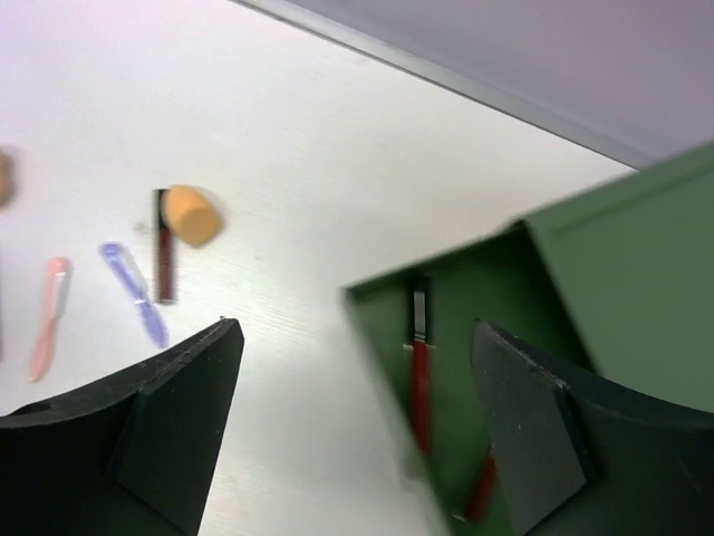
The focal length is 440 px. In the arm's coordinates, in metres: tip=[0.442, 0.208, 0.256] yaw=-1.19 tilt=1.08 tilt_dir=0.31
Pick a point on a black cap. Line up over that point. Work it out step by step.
Black cap: pixel (421, 308)
Where the gripper would land: (320, 350)
Error right in the image ≈ 0.054 m
Error up in the image ≈ 0.019 m
Image right, in the arm's axes = (cos(yaw), sin(yaw)) = (cos(-1.19), sin(-1.19)) = (0.372, -0.928)
Image up, in the arm's axes = (-sin(yaw), cos(yaw)) = (0.928, 0.372)
Move = error right × image right + error up × image up = 0.054 × (0.372, -0.928) + 0.019 × (0.928, 0.372) = (0.038, -0.043) m
New position = tip + move = (0.442, 0.208) + (0.038, -0.043) = (0.480, 0.165) m
Distance to move = √(0.038² + (-0.043)²) = 0.057 m
Already lined up (within 0.02 m)? 0.057 ≥ 0.02, so no
